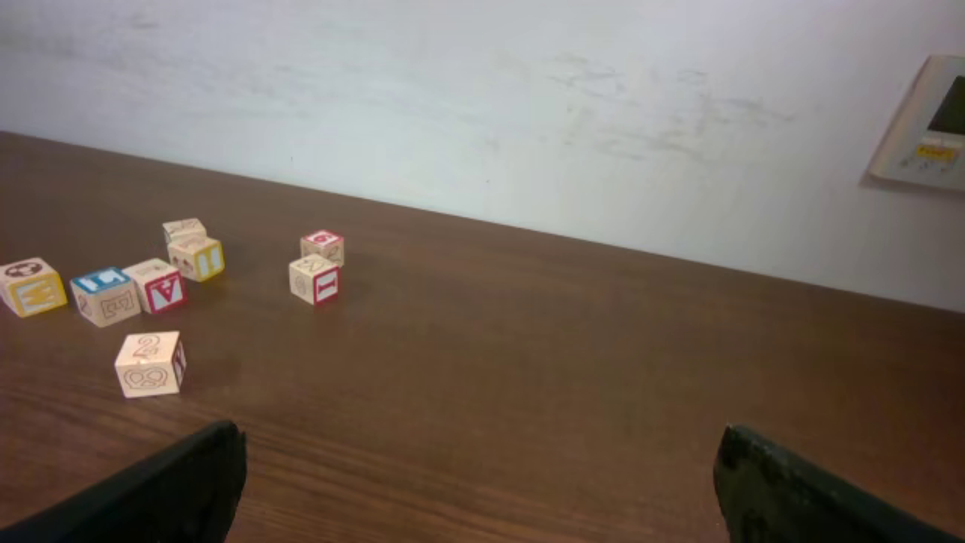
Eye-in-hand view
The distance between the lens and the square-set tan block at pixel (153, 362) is 303 millimetres.
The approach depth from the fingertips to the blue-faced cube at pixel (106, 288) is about 246 millimetres.
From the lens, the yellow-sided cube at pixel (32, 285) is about 360 millimetres away.
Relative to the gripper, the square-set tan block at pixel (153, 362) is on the left.
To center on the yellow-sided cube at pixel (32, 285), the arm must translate left.
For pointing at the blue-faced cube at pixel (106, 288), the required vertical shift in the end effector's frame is down.
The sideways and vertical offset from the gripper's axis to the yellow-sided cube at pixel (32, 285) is 333 millimetres left and 89 millimetres down.
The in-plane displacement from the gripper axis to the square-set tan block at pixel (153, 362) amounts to 204 millimetres left and 107 millimetres down.
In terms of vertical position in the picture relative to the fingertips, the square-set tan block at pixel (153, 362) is further up.
